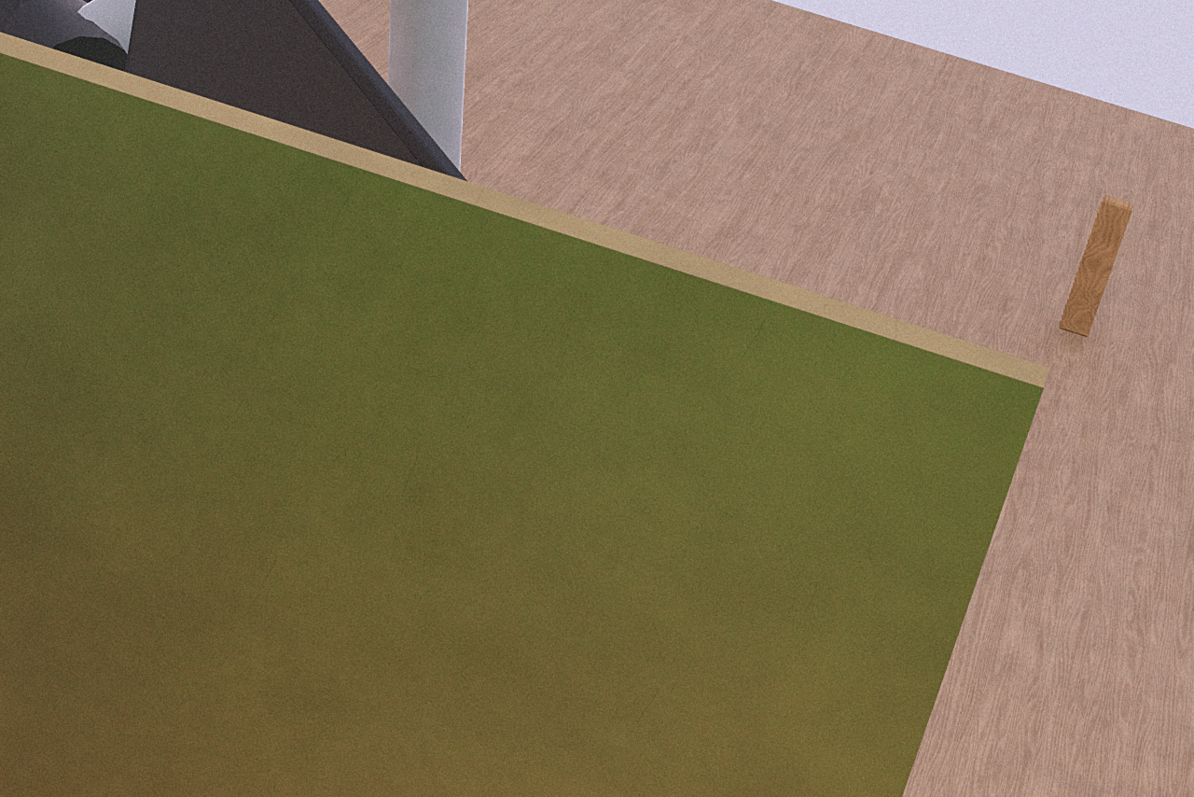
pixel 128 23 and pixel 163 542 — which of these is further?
pixel 128 23

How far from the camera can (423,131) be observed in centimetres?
113.5

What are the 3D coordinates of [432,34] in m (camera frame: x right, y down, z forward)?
(-0.125, -0.277, 1.876)

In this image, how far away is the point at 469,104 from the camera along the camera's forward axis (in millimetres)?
4931

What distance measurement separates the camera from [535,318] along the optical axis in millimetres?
904

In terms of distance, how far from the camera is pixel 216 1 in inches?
55.05

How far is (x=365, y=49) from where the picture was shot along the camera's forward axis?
5.083 meters

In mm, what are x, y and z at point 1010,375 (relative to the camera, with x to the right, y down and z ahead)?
(145, -8, 867)

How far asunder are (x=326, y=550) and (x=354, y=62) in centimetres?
32.5

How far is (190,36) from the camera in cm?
144.2

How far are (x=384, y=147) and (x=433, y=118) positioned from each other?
0.756 metres

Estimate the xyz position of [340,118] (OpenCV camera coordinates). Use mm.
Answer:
(-126, -137, 1215)

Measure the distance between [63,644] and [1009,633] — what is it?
261.4 centimetres

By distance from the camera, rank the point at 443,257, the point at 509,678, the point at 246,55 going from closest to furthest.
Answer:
1. the point at 443,257
2. the point at 509,678
3. the point at 246,55

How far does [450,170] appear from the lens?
109.8 cm

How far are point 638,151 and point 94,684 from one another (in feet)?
12.987

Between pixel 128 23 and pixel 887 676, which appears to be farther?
pixel 128 23

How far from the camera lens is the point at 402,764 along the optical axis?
99.2cm

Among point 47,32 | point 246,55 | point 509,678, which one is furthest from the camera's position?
point 47,32

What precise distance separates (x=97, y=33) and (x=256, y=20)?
414 millimetres

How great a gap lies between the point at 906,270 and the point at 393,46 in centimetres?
287.6

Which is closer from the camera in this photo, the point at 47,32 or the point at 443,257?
the point at 443,257

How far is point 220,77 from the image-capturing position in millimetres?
1390
